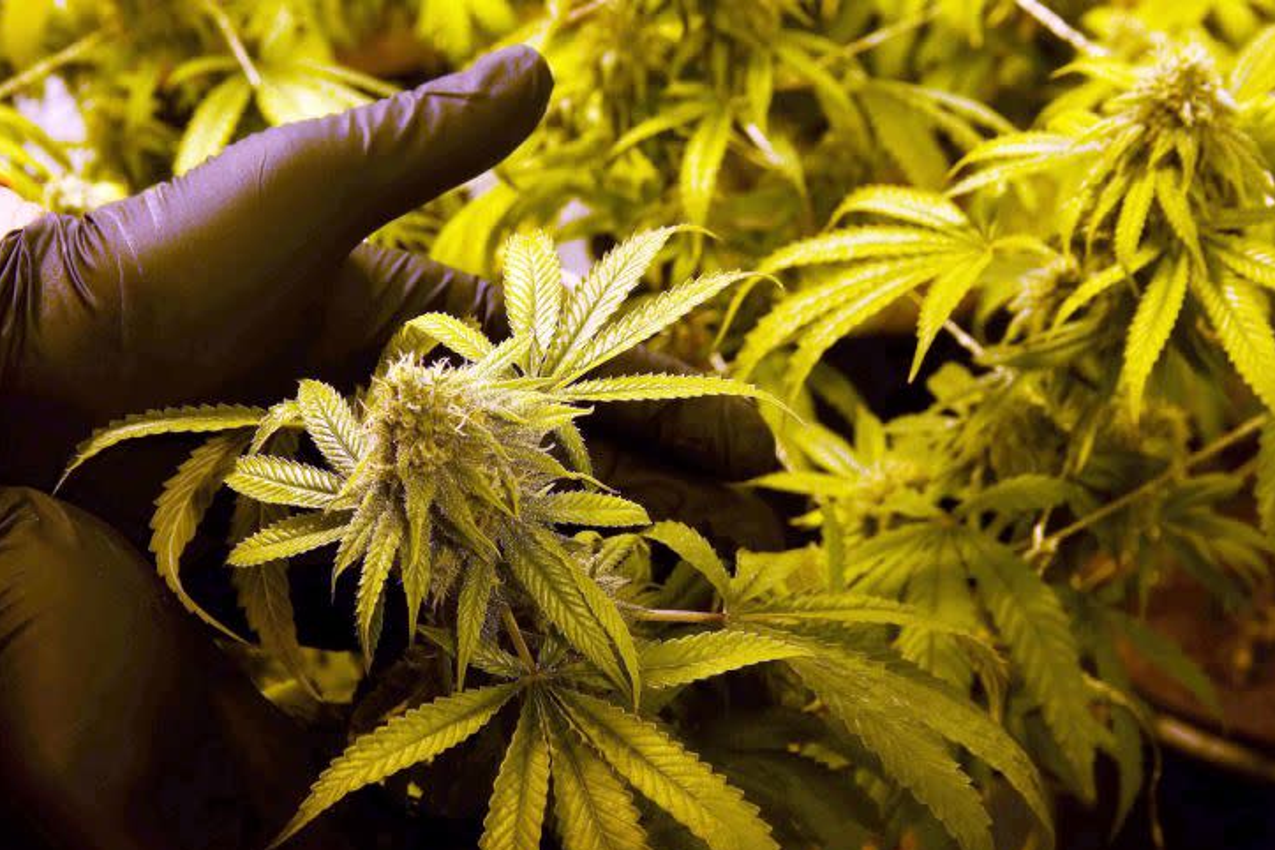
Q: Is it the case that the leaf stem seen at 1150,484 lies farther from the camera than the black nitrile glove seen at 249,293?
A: yes
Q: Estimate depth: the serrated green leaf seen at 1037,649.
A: Around 32.3 centimeters.
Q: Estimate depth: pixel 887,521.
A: Looks like 36.4 centimeters.
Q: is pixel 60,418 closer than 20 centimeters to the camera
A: no
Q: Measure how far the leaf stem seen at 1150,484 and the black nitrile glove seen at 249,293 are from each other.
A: Roughly 23.4 centimeters.
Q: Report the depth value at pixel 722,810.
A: It's roughly 22.8 centimeters from the lens.
